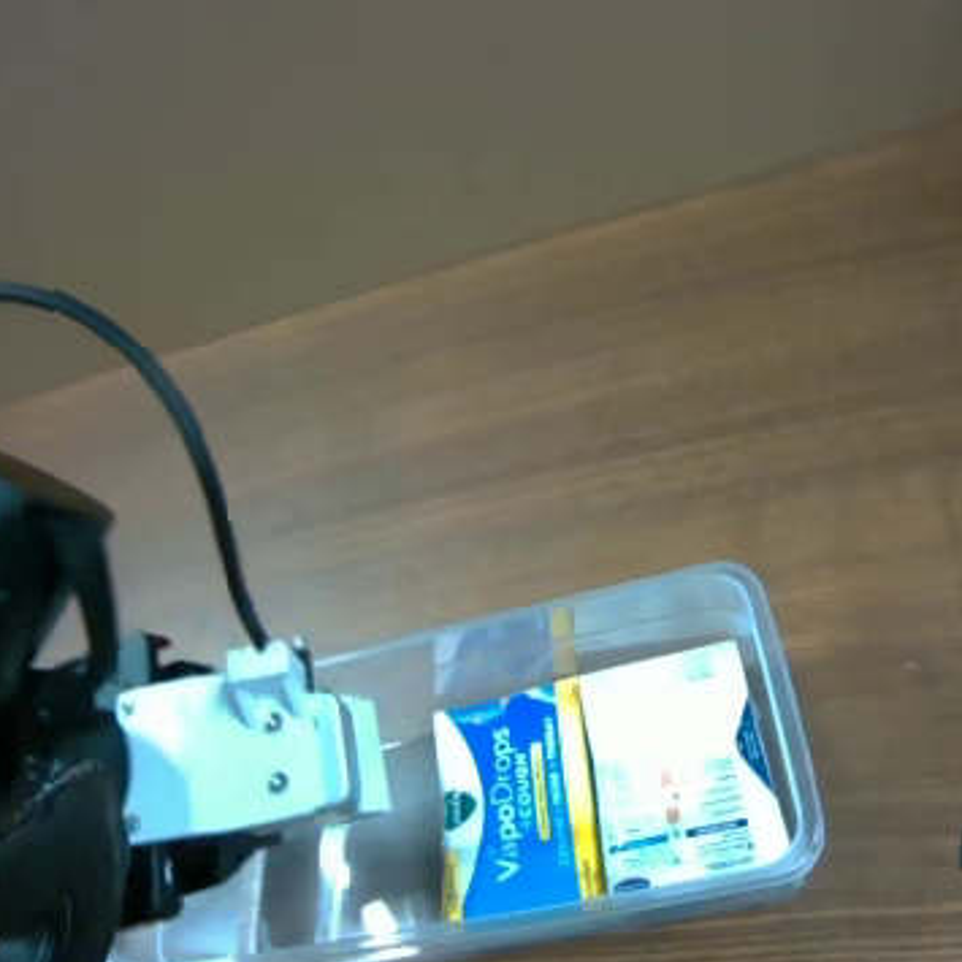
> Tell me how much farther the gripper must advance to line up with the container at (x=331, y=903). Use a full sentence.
Along where the gripper points, the separation between its tips and the container at (x=331, y=903) is 10.0 inches.
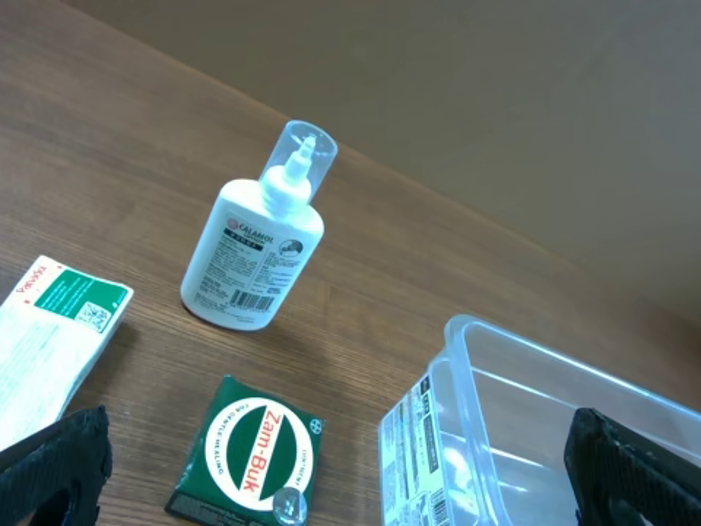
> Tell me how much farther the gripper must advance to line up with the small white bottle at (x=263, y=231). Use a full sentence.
Along where the gripper points, the separation between its tips and the small white bottle at (x=263, y=231) is 6.7 inches.
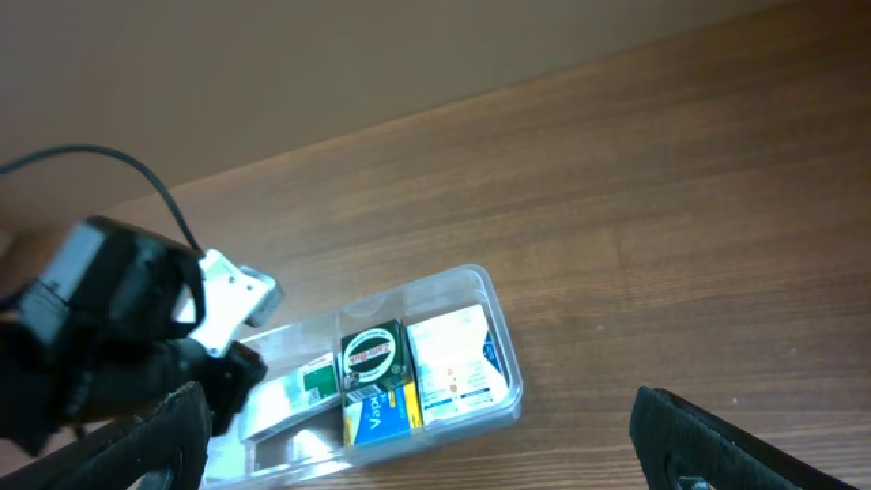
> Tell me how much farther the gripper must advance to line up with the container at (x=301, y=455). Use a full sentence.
Along where the gripper points, the separation between its tips and the container at (x=301, y=455) is 9.9 inches.
